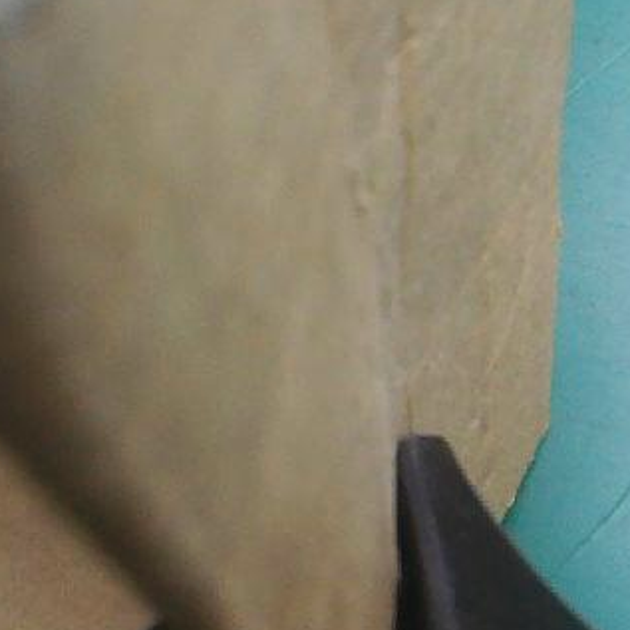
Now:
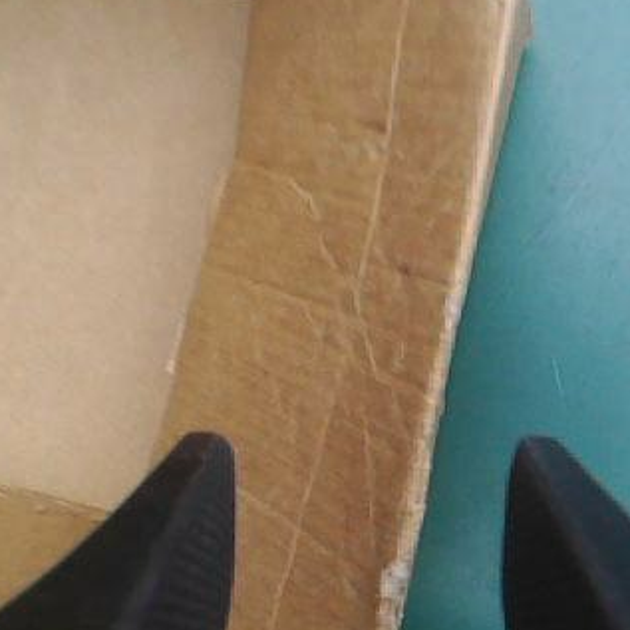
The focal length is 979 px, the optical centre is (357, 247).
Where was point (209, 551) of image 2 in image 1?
on the gripper
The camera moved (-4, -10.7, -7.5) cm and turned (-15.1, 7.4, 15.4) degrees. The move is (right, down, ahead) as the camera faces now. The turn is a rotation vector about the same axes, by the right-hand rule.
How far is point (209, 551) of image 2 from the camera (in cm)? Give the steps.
In image 1: it moves with the camera, so can't triangulate
Depth ~ 10.4 cm
